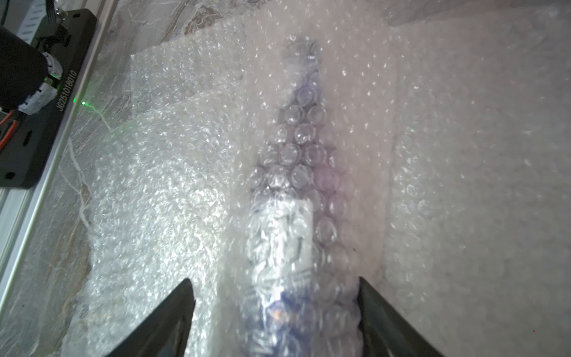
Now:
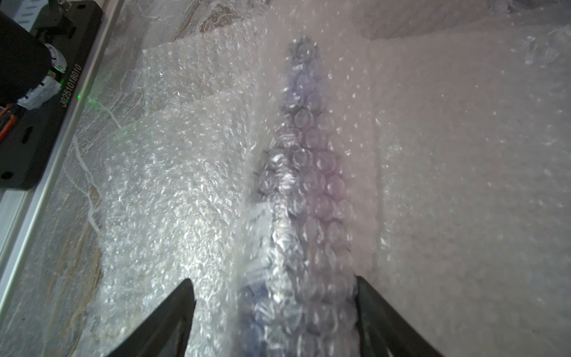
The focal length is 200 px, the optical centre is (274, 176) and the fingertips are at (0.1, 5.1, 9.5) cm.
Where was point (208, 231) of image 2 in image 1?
[185, 227]
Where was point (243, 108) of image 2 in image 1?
[221, 108]
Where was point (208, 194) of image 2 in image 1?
[187, 192]
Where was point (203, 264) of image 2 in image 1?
[180, 258]
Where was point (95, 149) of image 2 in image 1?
[87, 150]
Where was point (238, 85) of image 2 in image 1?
[218, 85]
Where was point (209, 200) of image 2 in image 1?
[187, 198]
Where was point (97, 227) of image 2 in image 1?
[87, 222]
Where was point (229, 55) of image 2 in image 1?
[209, 55]
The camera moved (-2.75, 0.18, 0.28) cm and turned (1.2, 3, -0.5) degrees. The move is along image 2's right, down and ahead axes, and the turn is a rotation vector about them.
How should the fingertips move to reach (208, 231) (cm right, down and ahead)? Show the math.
In image 1: (185, 227)
Lens distortion: small
With the camera's turn undone = (185, 227) rotated by (-1.2, -3, 0.5) degrees = (171, 232)
Parallax in x = 171 - 208 = -37 px
Pixels from centre = 171 - 274 = -103 px
Depth = (focal length × move right - pixels from centre × move ahead) / parallax = (200 × (-2.75) - (-103) × 0.28) / (-37) = (-550 - (-28.84)) / (-37) = -521.16 / (-37) = 14.1 cm
Right of the camera ≈ -4.7 cm
Down from the camera ≈ 3.6 cm
From the fingertips = (right, down, depth) - fingertips = (-4.7, 3.6, 14.1) - (0.1, 5.1, 9.5) = (-4.8, -1.5, 4.6) cm
If I closed now, would that point be between the fingertips? no
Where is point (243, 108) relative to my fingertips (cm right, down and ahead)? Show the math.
In image 1: (221, 108)
Lens distortion: small
With the camera's turn undone = (221, 108) rotated by (-1.2, -3, 0.5) degrees = (211, 111)
Parallax in x = 211 - 243 = -32 px
Pixels from centre = 211 - 274 = -63 px
Depth = (focal length × move right - pixels from centre × move ahead) / parallax = (200 × (-2.75) - (-63) × 0.28) / (-32) = (-550 - (-17.64)) / (-32) = -532.36 / (-32) = 16.6 cm
Right of the camera ≈ -2.6 cm
Down from the camera ≈ -5.2 cm
From the fingertips = (right, down, depth) - fingertips = (-2.6, -5.2, 16.6) - (0.1, 5.1, 9.5) = (-2.7, -10.3, 7.1) cm
If I closed now, would that point be between the fingertips? no
